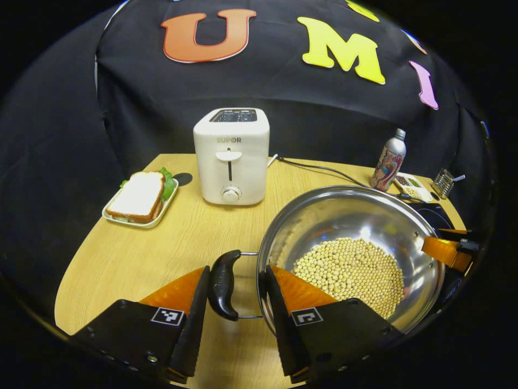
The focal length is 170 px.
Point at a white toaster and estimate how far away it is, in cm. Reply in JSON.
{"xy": [230, 133], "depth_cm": 22.7}
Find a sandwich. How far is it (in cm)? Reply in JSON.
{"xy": [135, 206], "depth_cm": 25.8}
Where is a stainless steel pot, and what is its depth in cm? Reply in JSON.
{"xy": [337, 211], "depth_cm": 22.3}
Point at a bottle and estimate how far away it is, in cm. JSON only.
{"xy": [388, 170], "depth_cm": 30.3}
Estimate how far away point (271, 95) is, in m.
0.441
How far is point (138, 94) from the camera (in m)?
0.393
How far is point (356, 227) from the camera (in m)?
0.226
